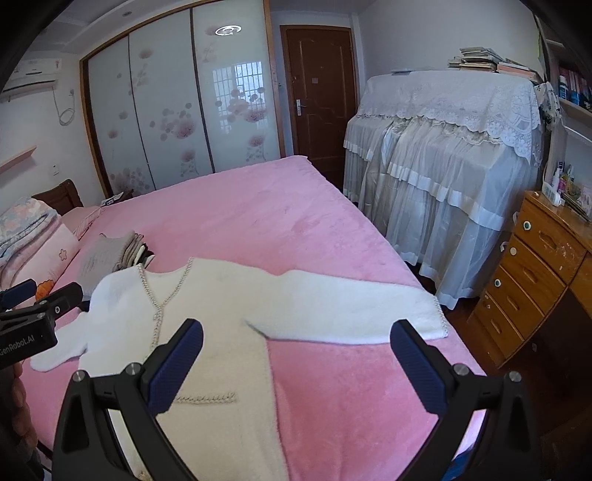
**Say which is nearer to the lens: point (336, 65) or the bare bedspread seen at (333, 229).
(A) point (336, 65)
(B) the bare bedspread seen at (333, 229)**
B

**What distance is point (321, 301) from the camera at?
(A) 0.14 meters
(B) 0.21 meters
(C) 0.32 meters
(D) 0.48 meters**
D

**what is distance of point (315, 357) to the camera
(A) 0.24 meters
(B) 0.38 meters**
B

